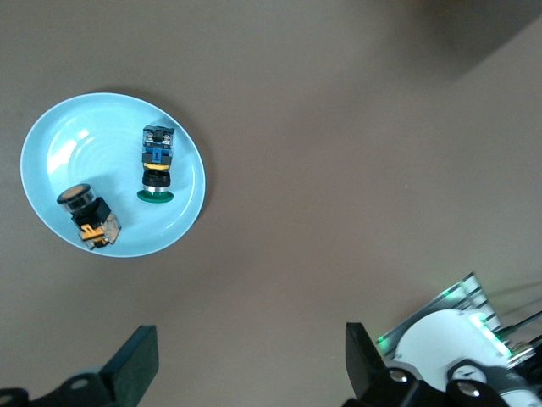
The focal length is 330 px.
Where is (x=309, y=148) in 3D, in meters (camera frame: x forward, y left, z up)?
(0.399, -0.044, 0.071)

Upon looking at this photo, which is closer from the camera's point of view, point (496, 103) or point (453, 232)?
point (496, 103)

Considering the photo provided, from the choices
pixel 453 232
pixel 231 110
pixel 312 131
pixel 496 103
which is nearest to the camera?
pixel 231 110

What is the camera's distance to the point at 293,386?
55.0 centimetres

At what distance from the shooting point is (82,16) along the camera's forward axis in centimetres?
30.8

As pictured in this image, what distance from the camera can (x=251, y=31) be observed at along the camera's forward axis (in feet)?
1.113

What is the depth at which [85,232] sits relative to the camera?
0.351m

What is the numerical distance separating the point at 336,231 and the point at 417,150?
15.0cm

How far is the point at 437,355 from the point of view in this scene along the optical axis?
1.610 ft

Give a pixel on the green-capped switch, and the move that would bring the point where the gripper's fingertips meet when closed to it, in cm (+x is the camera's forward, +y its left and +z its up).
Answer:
(157, 165), offset (16.9, 10.8, 10.4)

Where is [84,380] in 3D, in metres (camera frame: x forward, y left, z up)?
(0.105, 0.061, -0.056)

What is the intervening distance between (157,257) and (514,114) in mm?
506

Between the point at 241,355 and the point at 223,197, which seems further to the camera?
the point at 241,355

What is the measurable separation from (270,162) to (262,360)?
1.047 ft

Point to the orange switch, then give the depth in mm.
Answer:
(87, 213), 344 mm

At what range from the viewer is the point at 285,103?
0.373 meters

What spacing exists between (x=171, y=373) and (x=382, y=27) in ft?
1.779

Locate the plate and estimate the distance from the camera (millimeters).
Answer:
(59, 136), 340 millimeters

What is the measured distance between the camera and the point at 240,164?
0.391 meters

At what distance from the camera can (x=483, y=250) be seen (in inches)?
20.30
